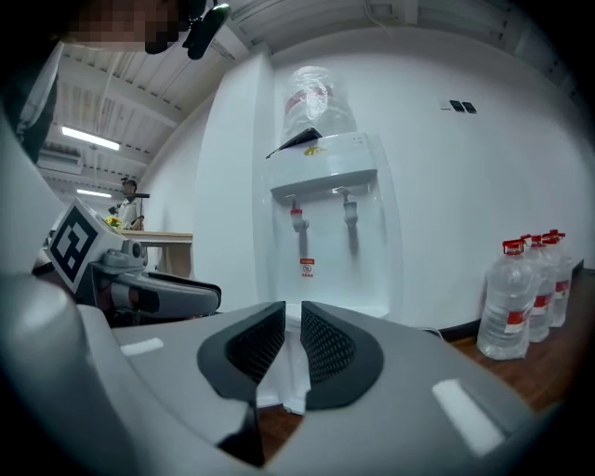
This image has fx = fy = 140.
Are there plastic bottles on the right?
Yes, several clear bottles stand on the right.
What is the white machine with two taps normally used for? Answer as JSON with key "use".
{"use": "dispensing drinking water"}
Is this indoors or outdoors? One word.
Indoors
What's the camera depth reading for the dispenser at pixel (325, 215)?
12.0 inches
